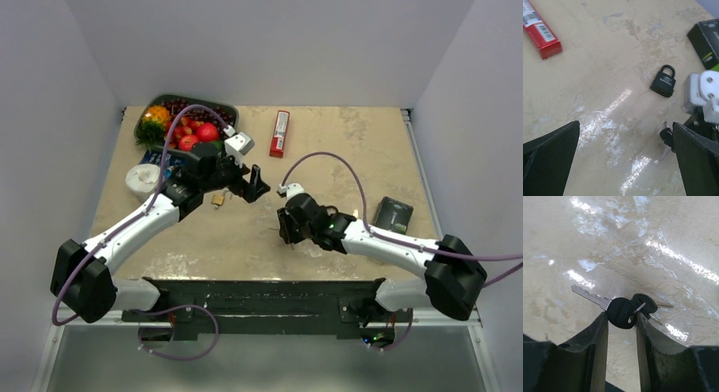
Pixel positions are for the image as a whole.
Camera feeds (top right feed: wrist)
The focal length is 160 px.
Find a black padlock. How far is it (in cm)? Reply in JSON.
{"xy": [664, 81], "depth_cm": 39.3}
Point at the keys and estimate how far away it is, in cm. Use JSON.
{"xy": [665, 136], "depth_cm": 31.4}
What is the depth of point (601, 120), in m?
0.351
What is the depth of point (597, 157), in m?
0.326
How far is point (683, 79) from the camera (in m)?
0.444
